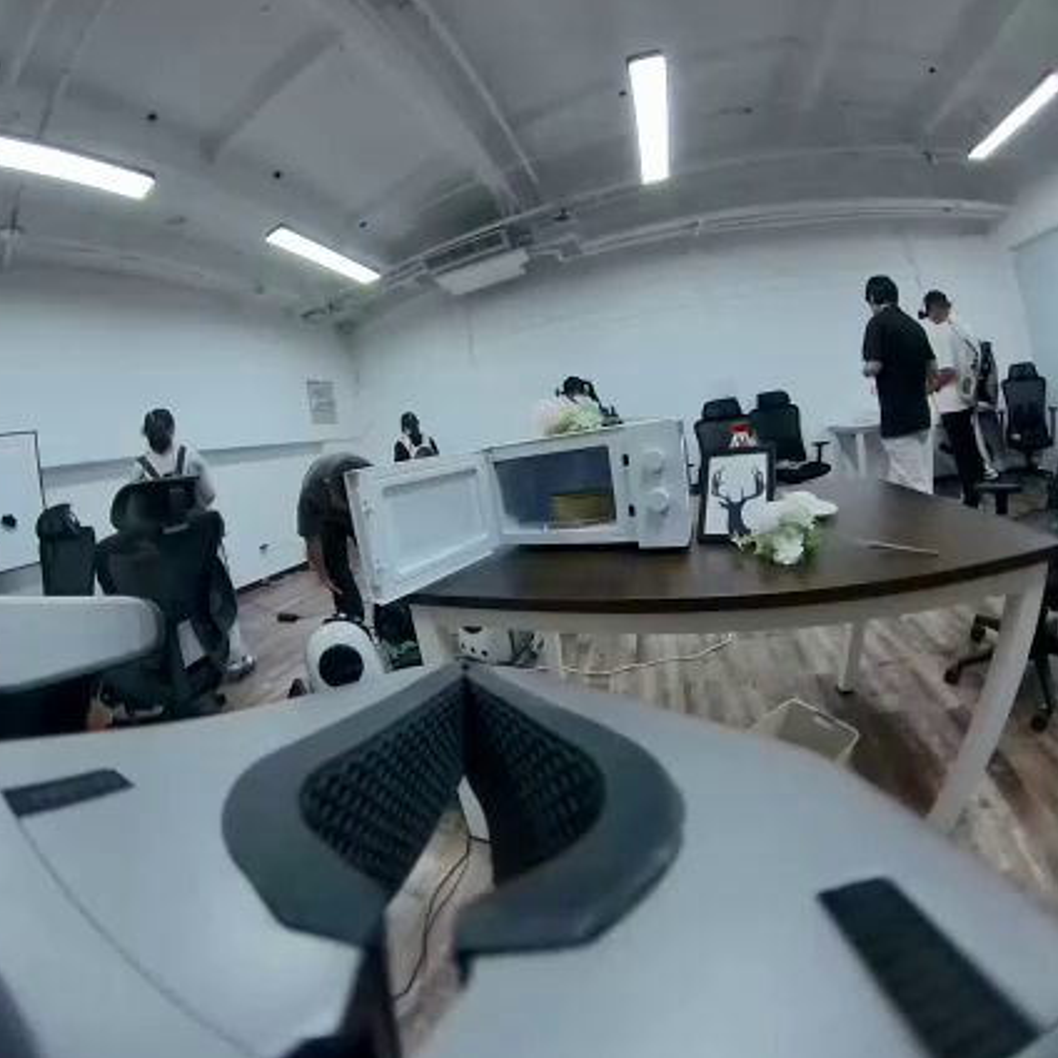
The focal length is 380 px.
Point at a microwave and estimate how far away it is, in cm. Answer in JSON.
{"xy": [425, 517], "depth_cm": 76.0}
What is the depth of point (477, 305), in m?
4.377
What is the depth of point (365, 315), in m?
4.981
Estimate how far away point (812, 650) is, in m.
1.281
